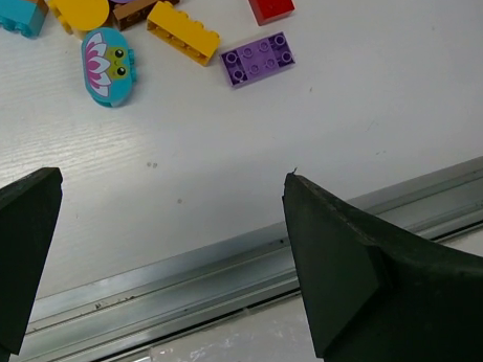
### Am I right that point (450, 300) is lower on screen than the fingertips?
Yes.

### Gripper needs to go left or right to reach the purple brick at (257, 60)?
To reach the purple brick at (257, 60), the hand has to go right.

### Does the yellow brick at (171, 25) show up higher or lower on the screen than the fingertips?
The yellow brick at (171, 25) is higher in the image.

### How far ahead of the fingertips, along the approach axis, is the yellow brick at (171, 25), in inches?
Along where the gripper points, the separation between its tips and the yellow brick at (171, 25) is 8.2 in.

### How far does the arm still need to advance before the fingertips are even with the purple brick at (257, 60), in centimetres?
The forward offset of the purple brick at (257, 60) from the gripper's fingertips along the tool axis is 20.2 cm.

